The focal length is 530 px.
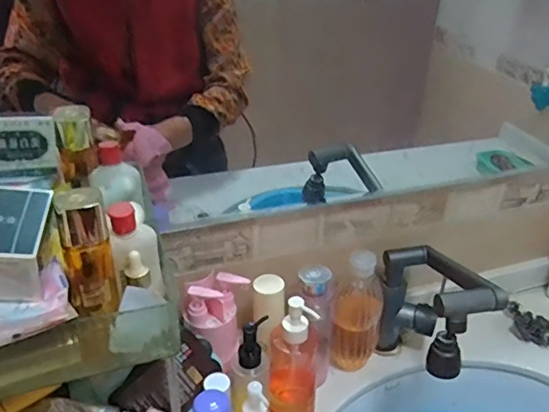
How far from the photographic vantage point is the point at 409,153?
1.40m

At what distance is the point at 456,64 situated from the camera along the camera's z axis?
64.29 inches

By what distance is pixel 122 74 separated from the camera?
3.635 ft

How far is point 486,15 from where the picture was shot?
53.82 inches

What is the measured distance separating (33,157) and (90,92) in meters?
0.65

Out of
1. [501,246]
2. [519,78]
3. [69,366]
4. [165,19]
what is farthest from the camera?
[519,78]

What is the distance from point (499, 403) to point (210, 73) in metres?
0.84

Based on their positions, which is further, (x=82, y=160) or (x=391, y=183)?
(x=391, y=183)

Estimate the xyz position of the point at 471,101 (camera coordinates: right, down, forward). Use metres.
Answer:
(0.620, -0.328, 1.645)

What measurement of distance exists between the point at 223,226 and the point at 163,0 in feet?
2.09

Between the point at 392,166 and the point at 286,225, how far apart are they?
0.78 m

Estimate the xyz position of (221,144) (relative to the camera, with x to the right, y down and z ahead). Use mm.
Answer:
(-132, -154, 1352)

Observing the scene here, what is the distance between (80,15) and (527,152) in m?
1.08

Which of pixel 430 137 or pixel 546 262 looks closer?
pixel 546 262

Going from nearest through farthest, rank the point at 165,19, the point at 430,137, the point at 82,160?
the point at 82,160
the point at 165,19
the point at 430,137

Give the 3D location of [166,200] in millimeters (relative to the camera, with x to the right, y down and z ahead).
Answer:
(-212, -10, 1068)

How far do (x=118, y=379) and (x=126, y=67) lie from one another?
27.48 inches

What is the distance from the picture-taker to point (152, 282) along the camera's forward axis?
546 millimetres

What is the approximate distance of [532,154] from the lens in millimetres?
1317

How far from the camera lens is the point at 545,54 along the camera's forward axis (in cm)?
118.3

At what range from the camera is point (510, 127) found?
142.2cm

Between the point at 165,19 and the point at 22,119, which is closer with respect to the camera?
the point at 22,119

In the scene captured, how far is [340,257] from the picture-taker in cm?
74.9
